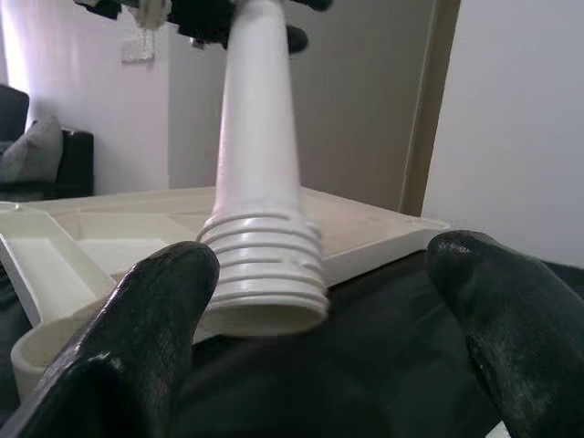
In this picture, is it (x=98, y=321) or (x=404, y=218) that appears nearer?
(x=98, y=321)

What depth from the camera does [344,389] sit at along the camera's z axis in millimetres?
197

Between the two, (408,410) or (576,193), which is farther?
(576,193)

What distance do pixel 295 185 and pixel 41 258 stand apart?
23.4cm

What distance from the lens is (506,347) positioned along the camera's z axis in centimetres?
6.8

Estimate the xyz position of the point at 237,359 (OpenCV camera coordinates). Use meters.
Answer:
(-0.031, 0.083, 0.210)

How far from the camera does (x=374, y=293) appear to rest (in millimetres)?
345

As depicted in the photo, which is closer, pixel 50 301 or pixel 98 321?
pixel 98 321

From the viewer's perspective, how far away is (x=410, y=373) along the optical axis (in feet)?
0.716

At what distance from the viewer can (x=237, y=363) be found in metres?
0.206

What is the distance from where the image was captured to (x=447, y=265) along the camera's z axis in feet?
0.290

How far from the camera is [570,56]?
1.564 feet

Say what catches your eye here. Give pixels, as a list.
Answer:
- leg (260, 182)

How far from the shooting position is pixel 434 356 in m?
0.240

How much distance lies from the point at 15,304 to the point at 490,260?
307 millimetres

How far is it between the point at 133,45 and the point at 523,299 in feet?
3.839

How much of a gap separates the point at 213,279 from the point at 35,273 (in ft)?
0.755

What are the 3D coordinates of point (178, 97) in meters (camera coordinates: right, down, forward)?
(-0.321, -0.330, 1.044)
